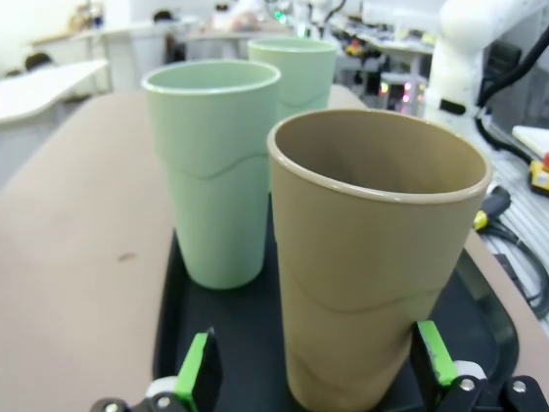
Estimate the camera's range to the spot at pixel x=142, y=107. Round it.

66 cm

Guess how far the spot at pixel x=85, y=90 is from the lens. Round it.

327 cm

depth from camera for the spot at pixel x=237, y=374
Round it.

21 cm

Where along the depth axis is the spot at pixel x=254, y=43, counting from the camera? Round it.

34 cm

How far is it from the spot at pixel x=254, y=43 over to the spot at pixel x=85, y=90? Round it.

368 cm

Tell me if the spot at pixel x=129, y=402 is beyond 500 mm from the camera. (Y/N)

N

